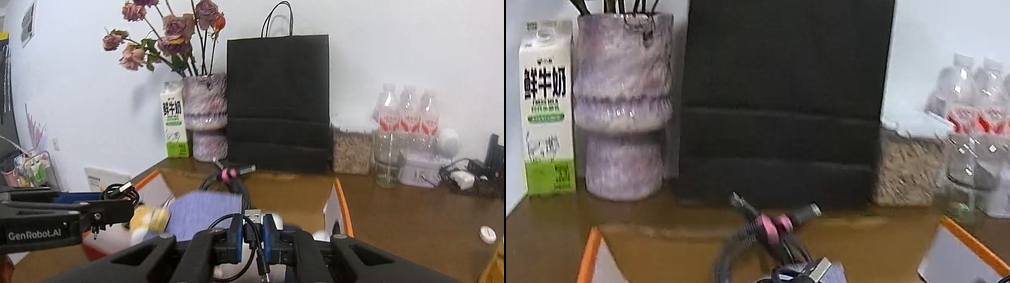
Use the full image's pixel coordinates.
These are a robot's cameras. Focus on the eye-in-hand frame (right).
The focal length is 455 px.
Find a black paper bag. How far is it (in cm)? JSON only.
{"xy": [785, 81], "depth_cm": 54.3}
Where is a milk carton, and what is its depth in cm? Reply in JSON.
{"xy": [547, 108], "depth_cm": 50.9}
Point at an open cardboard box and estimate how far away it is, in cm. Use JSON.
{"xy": [590, 275], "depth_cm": 28.6}
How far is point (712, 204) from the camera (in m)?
0.579
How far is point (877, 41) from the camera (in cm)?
53.4
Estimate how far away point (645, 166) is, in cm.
56.5
